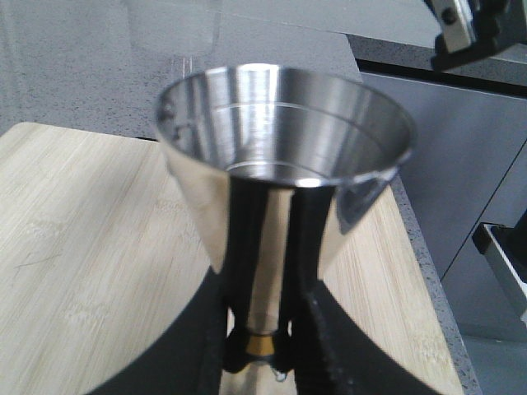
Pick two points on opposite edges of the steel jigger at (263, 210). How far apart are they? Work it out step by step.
Actual span ≈ 7.9 cm
Edges: (263, 64), (263, 362)
Apparent span = 362 - 64 = 298 px
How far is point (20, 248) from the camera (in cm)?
20.7
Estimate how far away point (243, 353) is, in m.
0.07
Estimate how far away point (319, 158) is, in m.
0.12
